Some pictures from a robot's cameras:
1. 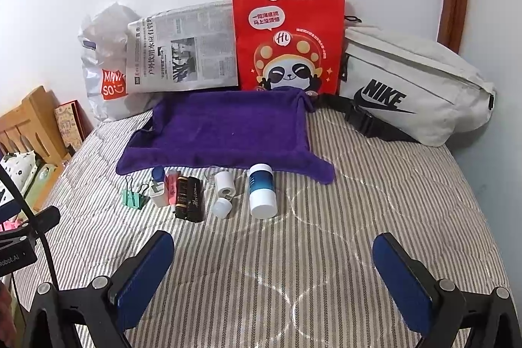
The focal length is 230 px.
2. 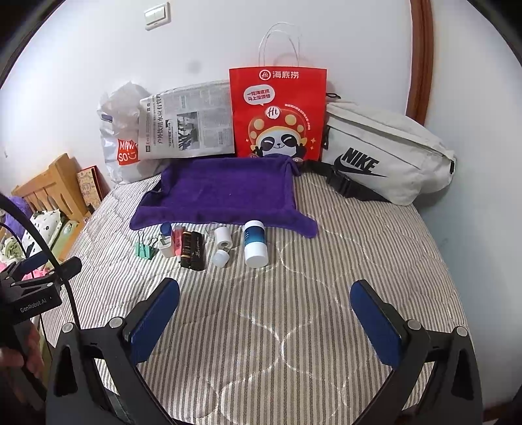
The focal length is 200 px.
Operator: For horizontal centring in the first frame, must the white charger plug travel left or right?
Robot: right
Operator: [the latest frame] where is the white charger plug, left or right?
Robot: left
